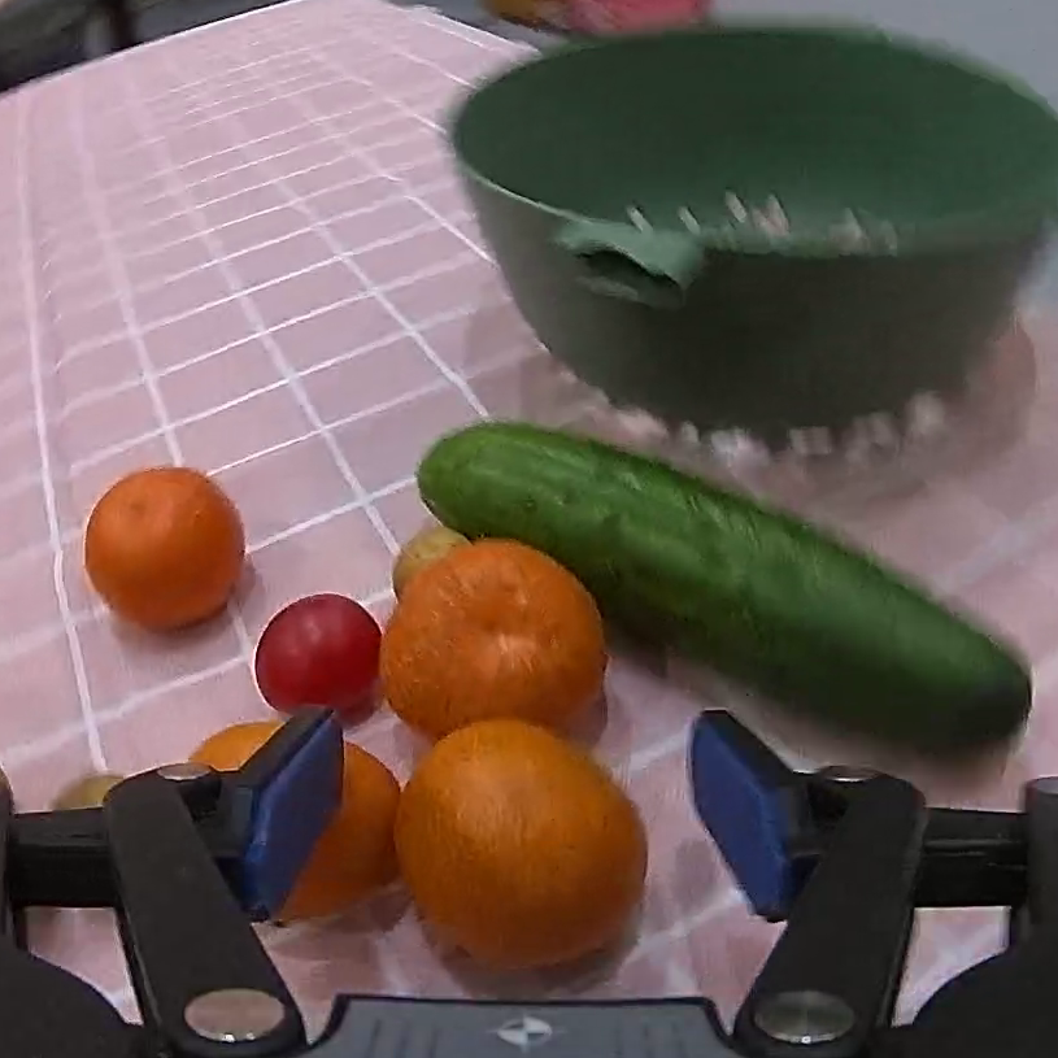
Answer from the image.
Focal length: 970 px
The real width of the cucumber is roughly 4 centimetres.
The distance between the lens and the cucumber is 20 centimetres.
